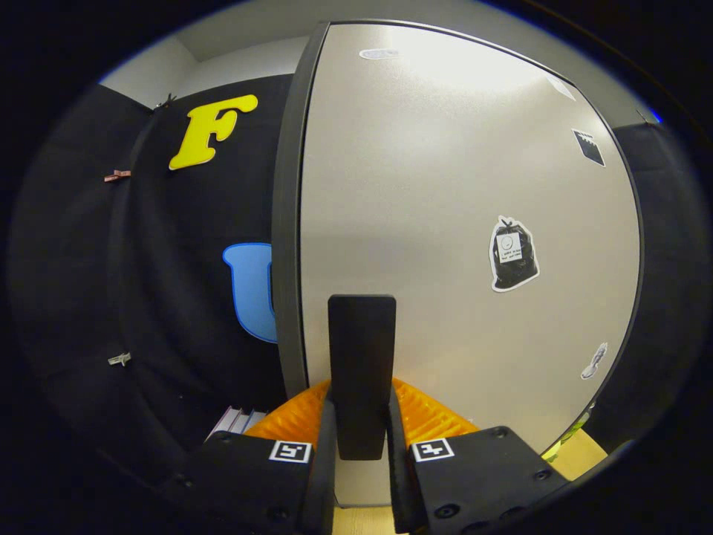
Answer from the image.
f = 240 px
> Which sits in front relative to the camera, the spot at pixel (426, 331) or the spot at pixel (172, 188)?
The spot at pixel (426, 331), I think.
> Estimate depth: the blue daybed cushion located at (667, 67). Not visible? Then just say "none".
none
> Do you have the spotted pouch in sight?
no
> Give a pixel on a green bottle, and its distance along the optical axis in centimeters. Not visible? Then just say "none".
none
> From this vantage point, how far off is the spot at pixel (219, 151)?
Its depth is about 56.3 cm.
